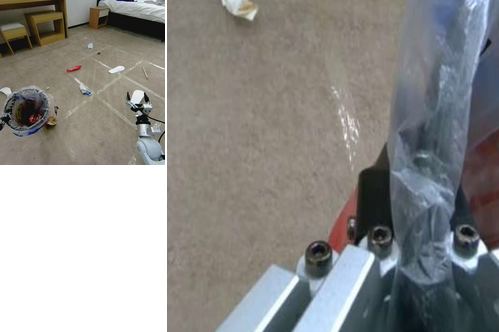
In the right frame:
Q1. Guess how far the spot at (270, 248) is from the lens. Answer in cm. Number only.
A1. 48.8

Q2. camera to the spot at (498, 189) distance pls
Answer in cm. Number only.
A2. 19.5

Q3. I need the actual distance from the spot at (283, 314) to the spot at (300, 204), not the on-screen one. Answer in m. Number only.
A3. 0.451

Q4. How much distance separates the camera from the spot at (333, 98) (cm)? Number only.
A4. 63.7

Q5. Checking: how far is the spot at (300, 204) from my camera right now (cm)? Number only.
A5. 52.7

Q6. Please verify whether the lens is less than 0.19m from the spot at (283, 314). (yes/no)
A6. yes

